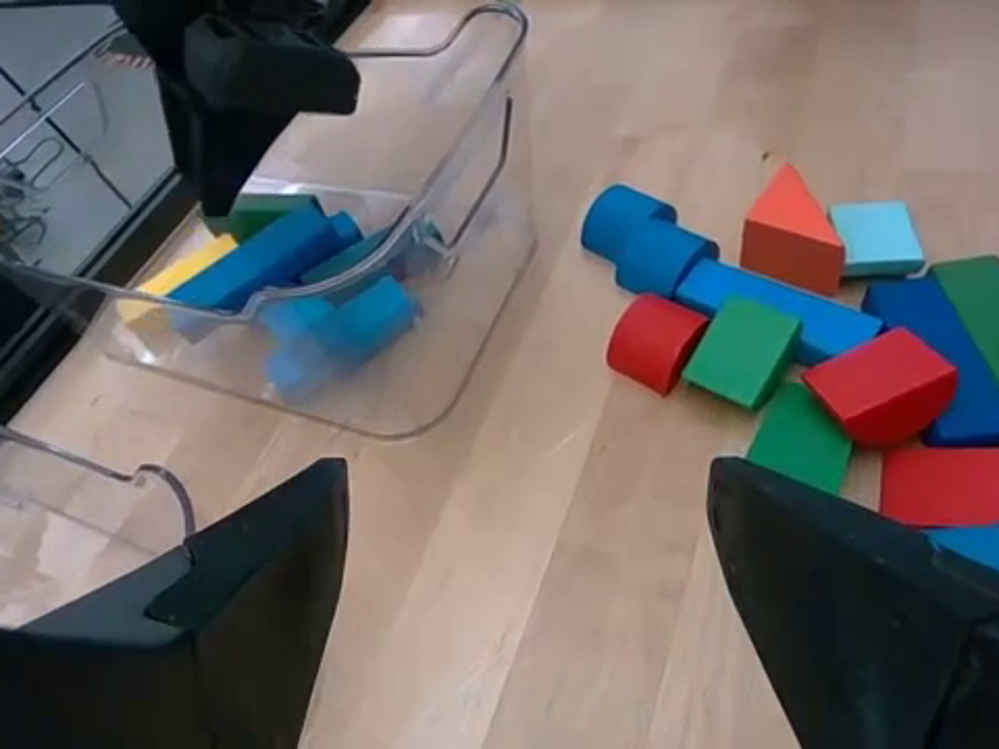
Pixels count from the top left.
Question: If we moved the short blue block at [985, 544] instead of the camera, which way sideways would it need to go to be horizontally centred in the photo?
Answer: left

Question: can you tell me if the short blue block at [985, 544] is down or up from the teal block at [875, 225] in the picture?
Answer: down

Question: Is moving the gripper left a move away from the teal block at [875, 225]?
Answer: yes

